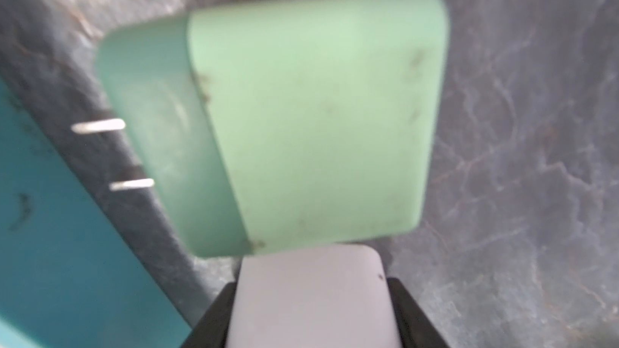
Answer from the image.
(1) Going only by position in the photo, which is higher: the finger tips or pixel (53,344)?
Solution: the finger tips
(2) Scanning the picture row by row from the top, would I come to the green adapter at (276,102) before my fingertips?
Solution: yes
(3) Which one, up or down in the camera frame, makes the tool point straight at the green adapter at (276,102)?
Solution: up
